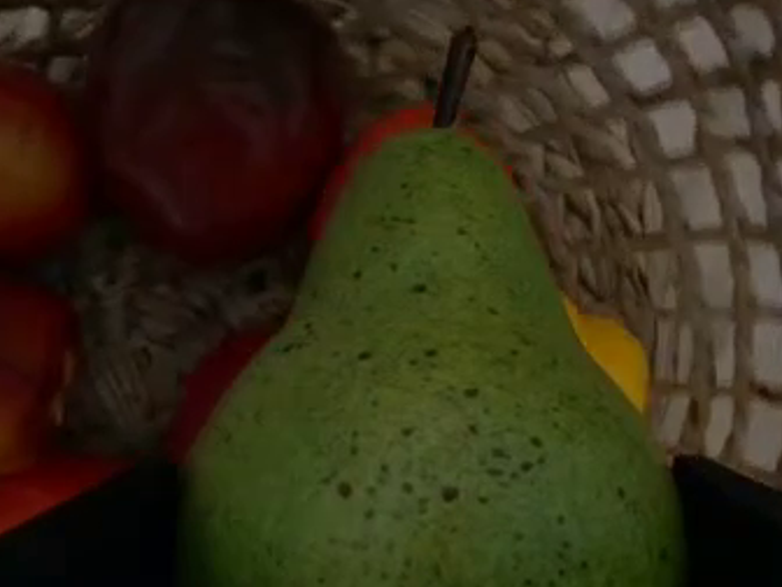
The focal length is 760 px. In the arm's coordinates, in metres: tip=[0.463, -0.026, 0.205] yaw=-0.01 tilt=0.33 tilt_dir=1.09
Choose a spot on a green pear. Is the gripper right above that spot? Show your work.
Green pear: pixel (420, 467)
Spot straight below the gripper: (438, 499)
Error right in the picture ≈ -0.007 m
Error up in the picture ≈ 0.009 m
Picture right, in the arm's axes = (cos(yaw), sin(yaw)) = (cos(-0.01), sin(-0.01)) = (1.000, -0.010)
Picture up, in the arm's axes = (-sin(yaw), cos(yaw)) = (0.010, 1.000)
Move = error right * picture right + error up * picture up = -0.007 * (1.000, -0.010) + 0.009 * (0.010, 1.000) = (-0.007, 0.009) m
New position = tip + move = (0.463, -0.026) + (-0.007, 0.009) = (0.456, -0.017) m
Length of the move = sqrt((-0.007)^2 + 0.009^2) = 0.011 m
Lined up (within 0.02 m)? 0.011 < 0.02, so yes
